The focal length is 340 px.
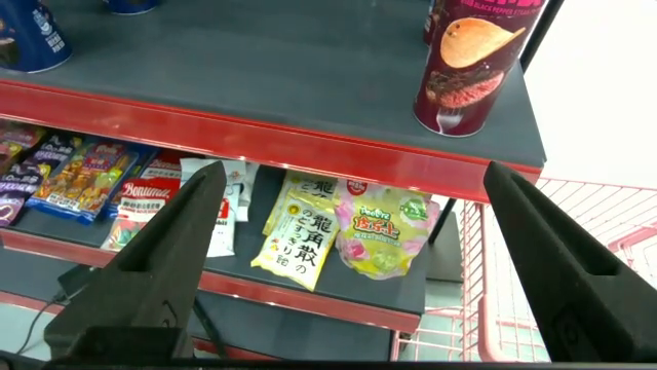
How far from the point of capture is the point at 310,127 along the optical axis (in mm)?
298

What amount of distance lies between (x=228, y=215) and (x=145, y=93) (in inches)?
15.65

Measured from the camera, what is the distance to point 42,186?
728 mm

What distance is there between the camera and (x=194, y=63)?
356 millimetres

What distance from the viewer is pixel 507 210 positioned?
0.353ft

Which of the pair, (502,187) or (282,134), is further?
(282,134)

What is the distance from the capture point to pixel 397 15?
0.445 meters

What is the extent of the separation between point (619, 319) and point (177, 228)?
0.332ft

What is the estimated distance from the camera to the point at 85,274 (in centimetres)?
101.1

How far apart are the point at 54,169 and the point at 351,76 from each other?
30.78 inches

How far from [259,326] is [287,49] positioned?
2.756 feet

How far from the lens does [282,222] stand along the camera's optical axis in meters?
0.688

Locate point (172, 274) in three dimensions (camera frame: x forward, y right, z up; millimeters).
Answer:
(83, -38, -22)

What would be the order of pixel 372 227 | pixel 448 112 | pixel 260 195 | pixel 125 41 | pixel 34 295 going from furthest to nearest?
pixel 34 295, pixel 260 195, pixel 372 227, pixel 125 41, pixel 448 112

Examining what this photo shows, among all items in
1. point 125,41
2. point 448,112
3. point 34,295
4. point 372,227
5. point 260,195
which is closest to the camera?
point 448,112

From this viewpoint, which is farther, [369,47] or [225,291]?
[225,291]

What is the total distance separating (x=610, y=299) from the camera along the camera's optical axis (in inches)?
2.72

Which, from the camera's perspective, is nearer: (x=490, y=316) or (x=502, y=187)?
(x=502, y=187)

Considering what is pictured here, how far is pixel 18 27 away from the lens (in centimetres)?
31.1

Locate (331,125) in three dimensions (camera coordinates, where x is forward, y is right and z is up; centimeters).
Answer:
(29.7, 0.5, 5.2)

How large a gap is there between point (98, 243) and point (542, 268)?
79.2cm

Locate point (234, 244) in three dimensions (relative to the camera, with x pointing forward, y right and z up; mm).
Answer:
(684, -185, -121)

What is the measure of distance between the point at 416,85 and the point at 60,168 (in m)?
0.811
